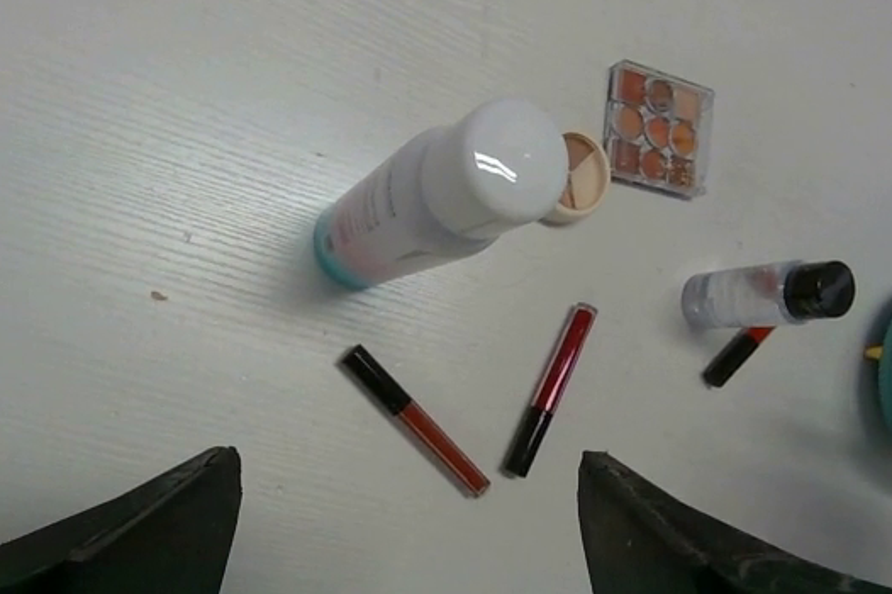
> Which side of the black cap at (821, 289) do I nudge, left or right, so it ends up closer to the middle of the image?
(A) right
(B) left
A
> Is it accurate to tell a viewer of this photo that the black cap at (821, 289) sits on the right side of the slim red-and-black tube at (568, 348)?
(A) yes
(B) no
A
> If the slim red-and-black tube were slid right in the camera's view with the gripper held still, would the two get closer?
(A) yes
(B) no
B
